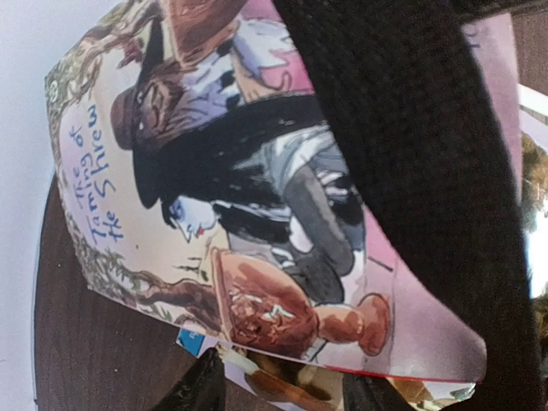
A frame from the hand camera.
How far off is the spot at column 142, row 342 from whoever took this picture?

17.4 centimetres

Does the gap between the lens and the spot at column 33, row 261 exceed 10 centimetres?

Yes

How far does the spot at column 239, row 352 lie from the point of view of this shot?

10.1 centimetres

Estimate depth: the spot at column 252, row 367.

10.1 centimetres

Is distance camera to the spot at column 121, row 389 smaller than 10 centimetres?

No

Say the depth of the spot at column 97, row 306.

18.7 centimetres

Where along the depth axis is the spot at column 156, row 325, counting from the camera?

17.2 centimetres

